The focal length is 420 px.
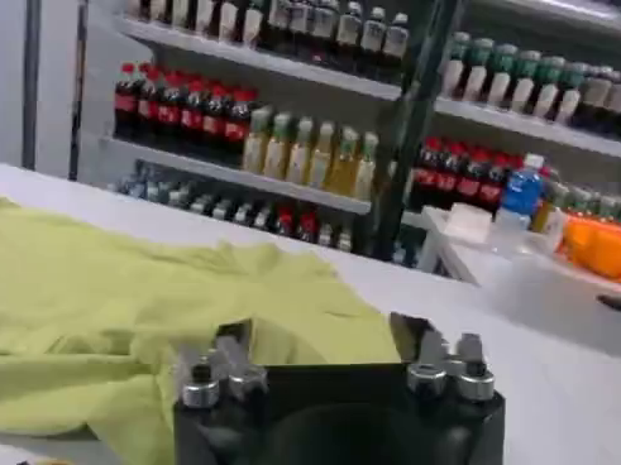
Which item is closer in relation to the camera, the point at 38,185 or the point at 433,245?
the point at 38,185

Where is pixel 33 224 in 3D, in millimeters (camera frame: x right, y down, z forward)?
(-309, -9, 467)

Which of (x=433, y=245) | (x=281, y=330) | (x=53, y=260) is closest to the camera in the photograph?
(x=281, y=330)

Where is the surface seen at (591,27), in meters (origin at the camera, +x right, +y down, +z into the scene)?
(0.843, -0.616, 1.248)

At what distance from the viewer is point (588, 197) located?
1303 mm

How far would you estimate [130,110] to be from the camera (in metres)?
1.323

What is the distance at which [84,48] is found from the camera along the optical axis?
3.859 feet

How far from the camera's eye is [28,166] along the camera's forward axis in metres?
2.004

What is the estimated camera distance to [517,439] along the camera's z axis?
1.022 feet

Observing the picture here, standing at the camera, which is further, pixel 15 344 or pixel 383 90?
pixel 383 90

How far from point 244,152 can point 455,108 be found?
0.655 meters

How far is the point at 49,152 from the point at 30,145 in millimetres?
92

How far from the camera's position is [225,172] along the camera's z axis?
1.310 m

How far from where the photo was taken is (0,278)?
352 millimetres

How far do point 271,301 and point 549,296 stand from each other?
0.487m

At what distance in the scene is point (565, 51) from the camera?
1.378m

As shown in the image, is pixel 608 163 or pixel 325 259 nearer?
pixel 325 259

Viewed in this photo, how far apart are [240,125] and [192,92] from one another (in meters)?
0.179

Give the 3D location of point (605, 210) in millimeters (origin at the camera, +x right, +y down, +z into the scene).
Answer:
(942, -70, 1319)

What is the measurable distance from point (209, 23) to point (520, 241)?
3.460 ft

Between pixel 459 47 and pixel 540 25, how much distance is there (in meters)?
0.317

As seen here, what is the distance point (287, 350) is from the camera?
336 mm

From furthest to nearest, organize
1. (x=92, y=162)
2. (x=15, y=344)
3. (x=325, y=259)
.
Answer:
(x=92, y=162) → (x=325, y=259) → (x=15, y=344)
